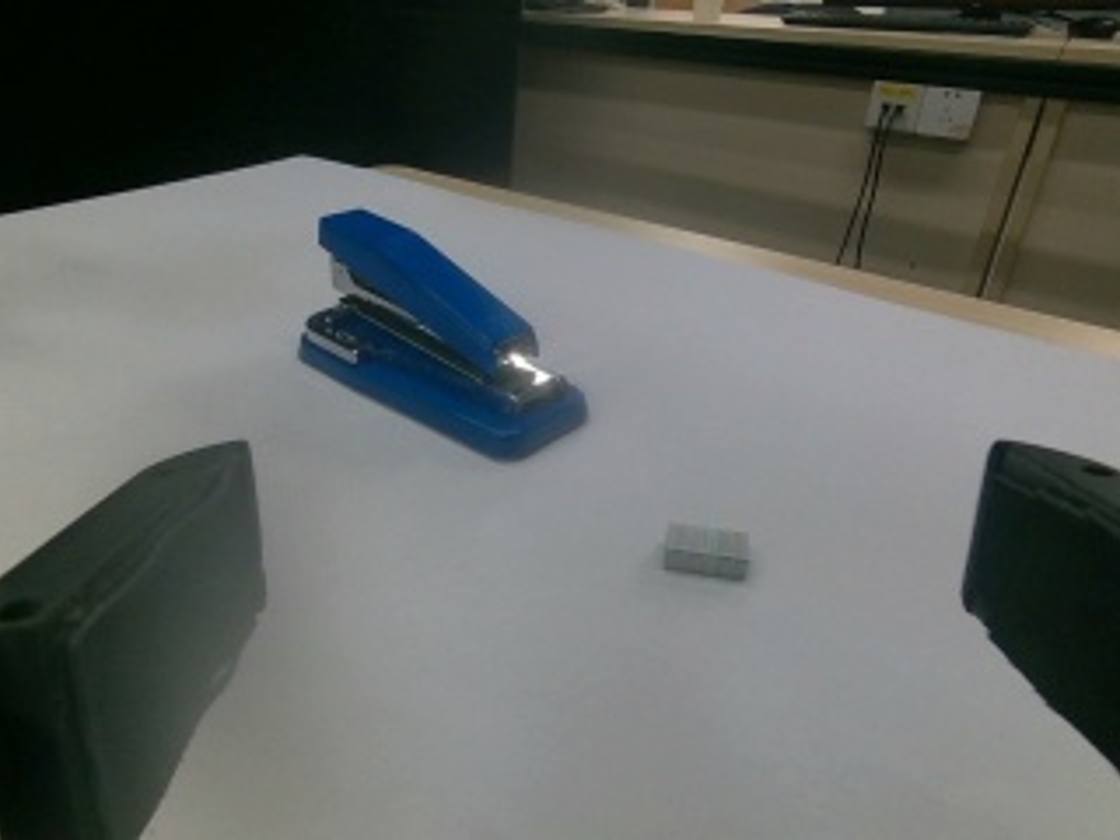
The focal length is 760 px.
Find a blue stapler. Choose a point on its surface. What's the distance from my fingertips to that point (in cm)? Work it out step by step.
Where the fingertips would meet: pixel (601, 463), depth ~ 11.2 cm
Blue stapler: pixel (414, 341), depth ~ 29.9 cm
Ahead = object depth - fingertip depth = 29.9 - 11.2 = 18.7 cm
Right of the fingertips ~ -5.8 cm
Down from the fingertips ~ -3.7 cm
Distance = sqrt(ahead**2 + right**2 + down**2) = sqrt(18.7**2 + (-5.8)**2 + (-3.7)**2) = 19.9 cm
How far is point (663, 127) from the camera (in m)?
1.53
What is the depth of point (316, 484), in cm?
25.6
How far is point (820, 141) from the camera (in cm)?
138.4
